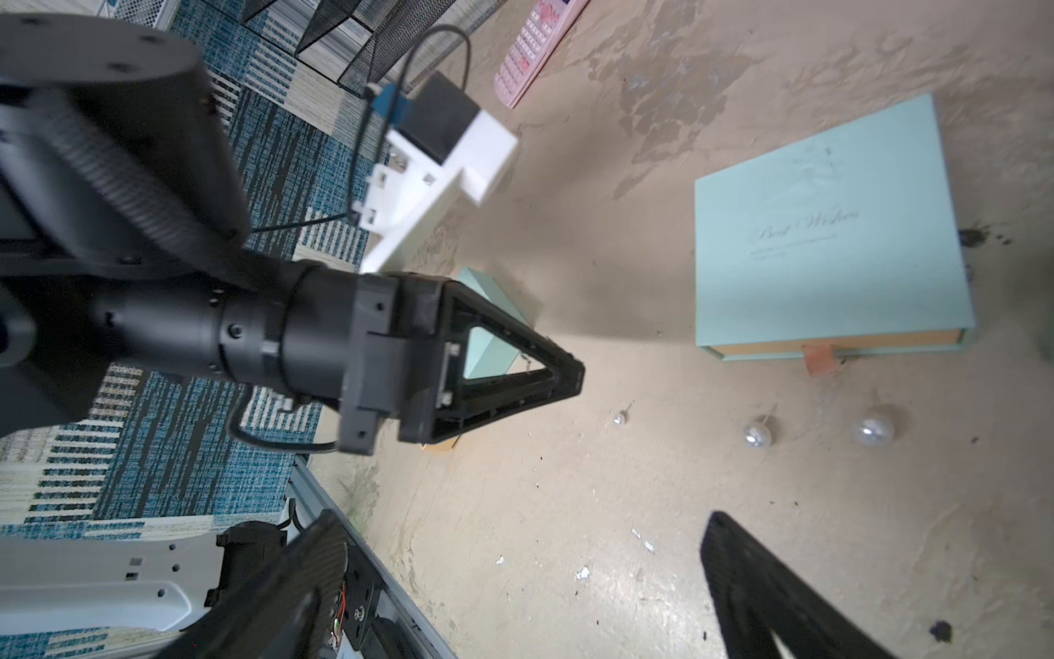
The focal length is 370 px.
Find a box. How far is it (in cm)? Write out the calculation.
Location: (829, 255)
Edges: (799, 142), (840, 354)
Size in the image = sqrt((840 - 799)^2 + (354 - 142)^2) = 216 px
True size: about 9.7 cm
Depth = focal length * true size / size in the image = 370 * 9.7 / 216 = 16.6 cm
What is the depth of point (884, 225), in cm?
15.1
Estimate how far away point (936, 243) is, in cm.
13.9
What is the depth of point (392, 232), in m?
0.16
